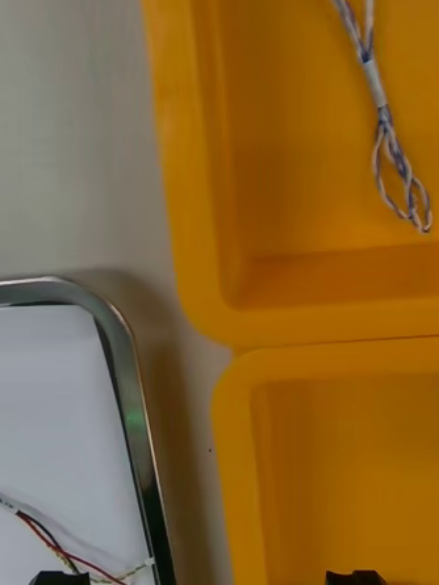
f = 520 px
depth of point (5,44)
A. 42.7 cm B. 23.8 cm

B

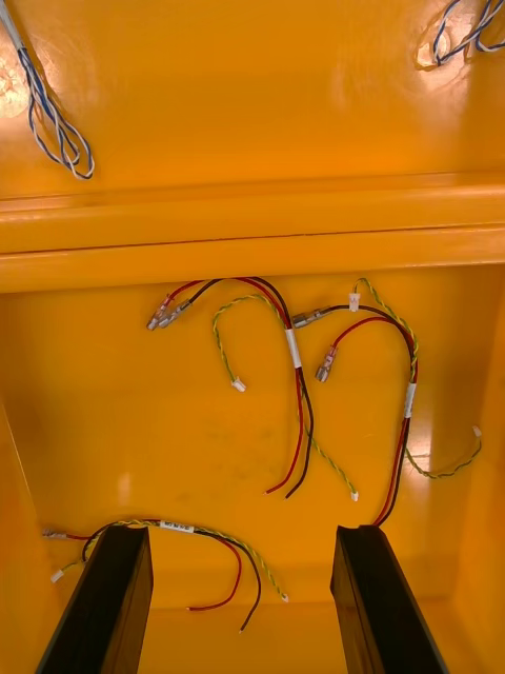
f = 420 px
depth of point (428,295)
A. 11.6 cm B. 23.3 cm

B

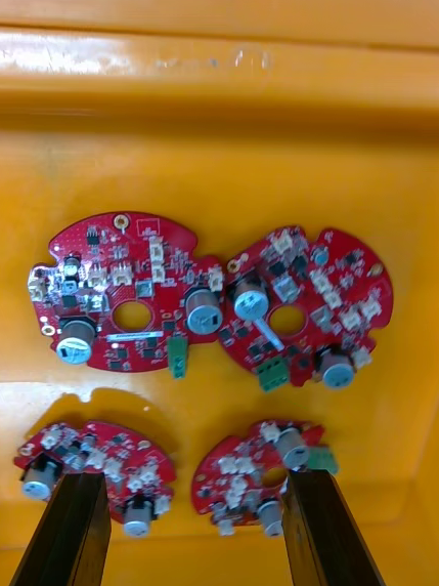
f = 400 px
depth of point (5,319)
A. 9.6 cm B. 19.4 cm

B

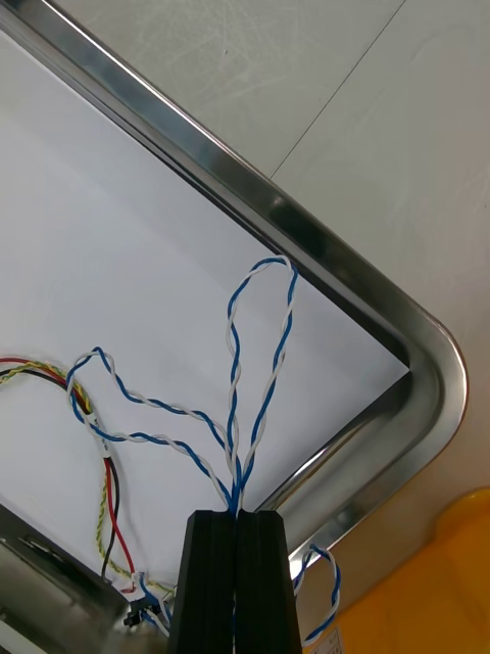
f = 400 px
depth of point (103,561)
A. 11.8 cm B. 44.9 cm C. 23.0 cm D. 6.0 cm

C

